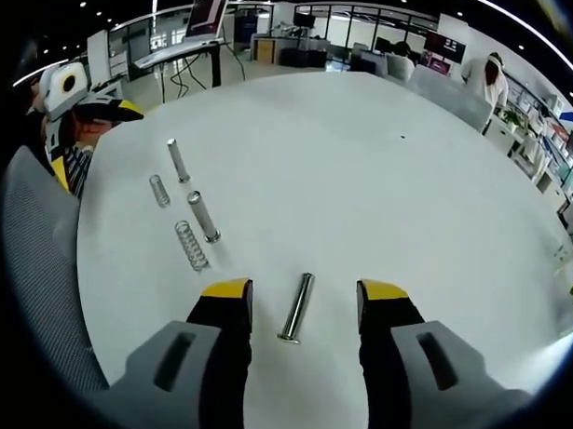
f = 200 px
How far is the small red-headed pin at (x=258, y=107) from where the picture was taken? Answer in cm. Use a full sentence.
I don't see the small red-headed pin anywhere in the frame.

Where in the image do you see any fallen pin, and how far from the camera (in cm)?
(x=296, y=307), 14.7 cm

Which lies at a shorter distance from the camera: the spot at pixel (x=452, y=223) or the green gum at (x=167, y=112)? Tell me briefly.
This photo doesn't show any green gum.

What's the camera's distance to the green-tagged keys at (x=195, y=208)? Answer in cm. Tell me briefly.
I can't find the green-tagged keys in this picture.

